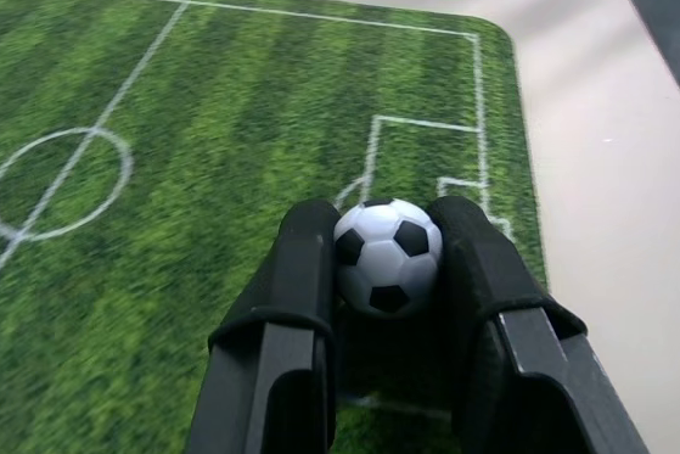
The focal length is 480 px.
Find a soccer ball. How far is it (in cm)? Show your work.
Pixel: (385, 253)
Opposite edges: (386, 203), (393, 317)
Size in pixels = √((393 − 386)² + (317 − 203)²) = 114 px
Physical size ≈ 2.0 cm
Distance = focal length × physical size ÷ size in pixels = 480 × 2.0 ÷ 114 = 8.4 cm
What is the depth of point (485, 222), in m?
0.082
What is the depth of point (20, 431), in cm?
8.7
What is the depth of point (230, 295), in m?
0.104
